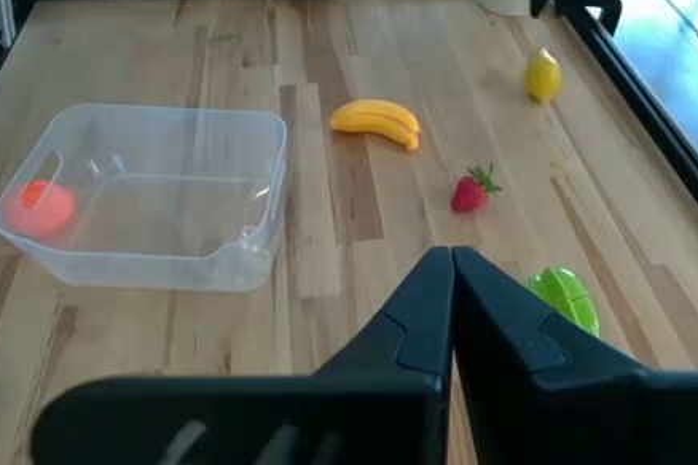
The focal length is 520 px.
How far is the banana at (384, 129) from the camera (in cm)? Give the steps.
Physical size ≈ 8.0 cm
Edge pixels: (342, 118), (416, 138)
Size in the image = √((416 − 342)² + (138 − 118)²) = 77 px
Distance = focal length × physical size / size in the image = 520 × 8.0 / 77 = 54.0 cm
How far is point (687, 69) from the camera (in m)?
2.214
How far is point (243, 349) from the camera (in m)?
0.393
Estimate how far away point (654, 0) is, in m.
2.574
